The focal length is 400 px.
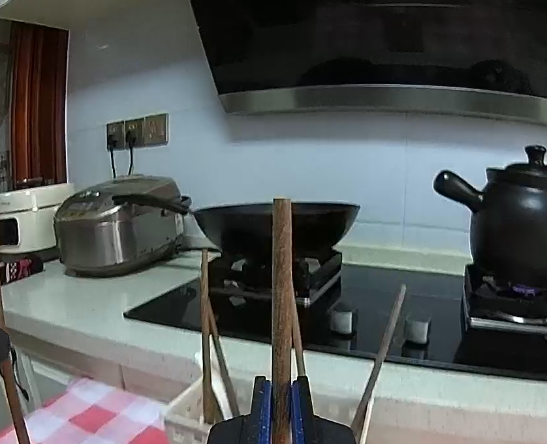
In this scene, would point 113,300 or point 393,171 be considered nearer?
point 113,300

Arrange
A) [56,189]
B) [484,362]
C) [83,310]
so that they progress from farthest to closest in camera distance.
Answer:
1. [56,189]
2. [83,310]
3. [484,362]

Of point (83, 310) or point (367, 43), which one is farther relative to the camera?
point (367, 43)

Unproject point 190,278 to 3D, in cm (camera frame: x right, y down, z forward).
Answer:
(-17.7, 11.8, 83.8)

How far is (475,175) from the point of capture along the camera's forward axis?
85.6 centimetres

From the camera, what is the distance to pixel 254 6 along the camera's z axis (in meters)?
0.784

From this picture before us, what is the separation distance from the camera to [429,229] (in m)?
0.917

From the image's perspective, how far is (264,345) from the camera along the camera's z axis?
50.9 cm

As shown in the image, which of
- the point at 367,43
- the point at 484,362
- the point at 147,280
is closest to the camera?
the point at 484,362

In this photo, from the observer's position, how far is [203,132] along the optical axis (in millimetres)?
1120

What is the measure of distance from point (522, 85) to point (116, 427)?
0.943 metres

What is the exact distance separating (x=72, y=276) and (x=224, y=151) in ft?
1.703

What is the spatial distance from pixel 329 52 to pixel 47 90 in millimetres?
1084

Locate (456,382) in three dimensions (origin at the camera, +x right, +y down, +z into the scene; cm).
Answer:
(20.9, 17.5, 39.5)

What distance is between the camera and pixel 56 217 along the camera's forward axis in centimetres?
87.2

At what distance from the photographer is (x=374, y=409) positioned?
0.385 meters

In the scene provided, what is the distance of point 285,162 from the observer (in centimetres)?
103.6

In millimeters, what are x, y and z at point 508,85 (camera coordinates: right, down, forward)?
(472, -302, 695)

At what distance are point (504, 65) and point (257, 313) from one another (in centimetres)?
68.0

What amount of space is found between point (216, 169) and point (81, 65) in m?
0.714

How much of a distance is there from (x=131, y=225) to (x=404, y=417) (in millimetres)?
703

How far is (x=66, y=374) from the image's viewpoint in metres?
0.638

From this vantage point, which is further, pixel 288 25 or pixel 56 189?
pixel 56 189
